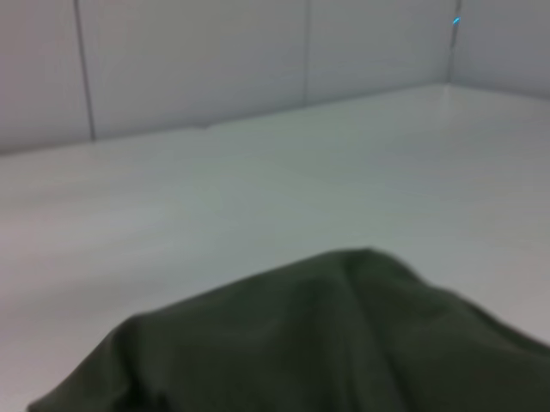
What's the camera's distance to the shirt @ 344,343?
284mm

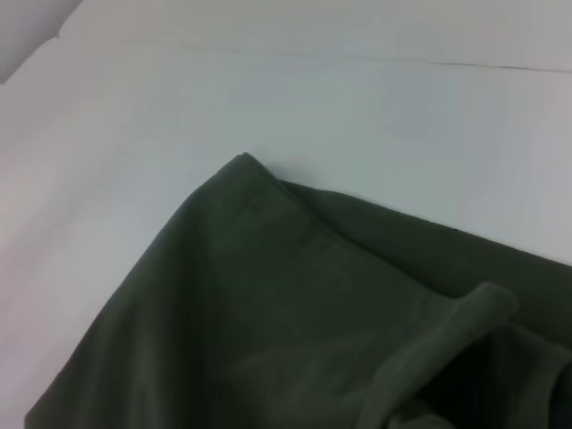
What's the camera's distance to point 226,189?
377mm

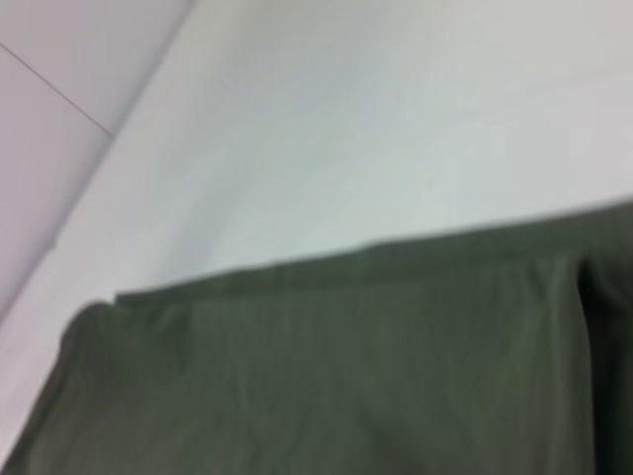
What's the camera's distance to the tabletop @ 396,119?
497mm

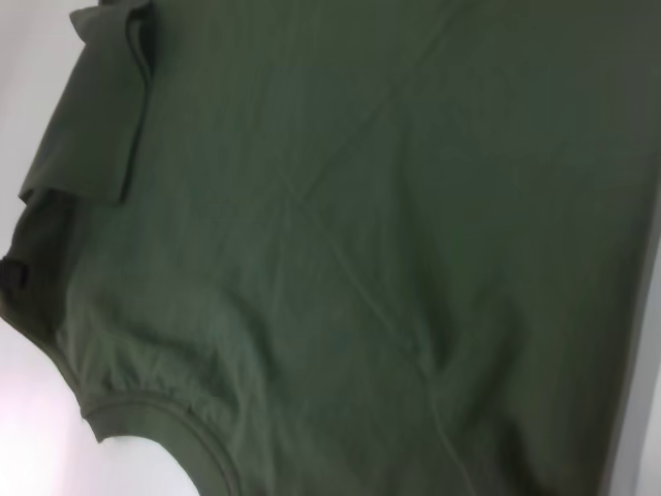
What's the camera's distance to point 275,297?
323mm

